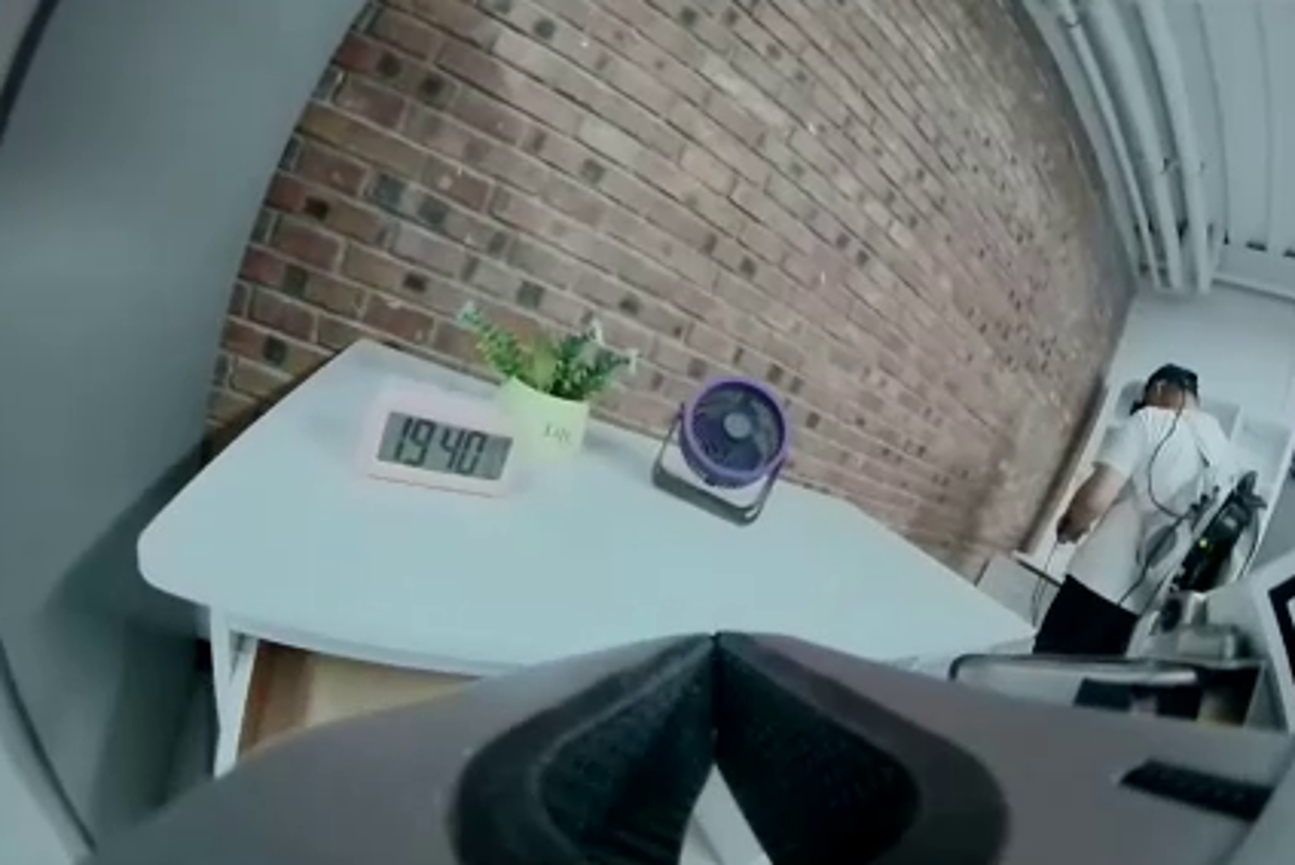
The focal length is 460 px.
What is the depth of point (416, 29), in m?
0.50
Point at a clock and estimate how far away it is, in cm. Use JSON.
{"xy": [423, 435], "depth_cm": 32.7}
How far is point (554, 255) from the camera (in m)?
0.72
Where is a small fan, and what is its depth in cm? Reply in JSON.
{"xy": [722, 456], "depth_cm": 61.2}
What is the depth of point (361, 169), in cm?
53.7
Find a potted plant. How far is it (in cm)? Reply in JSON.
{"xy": [554, 374], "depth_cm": 54.4}
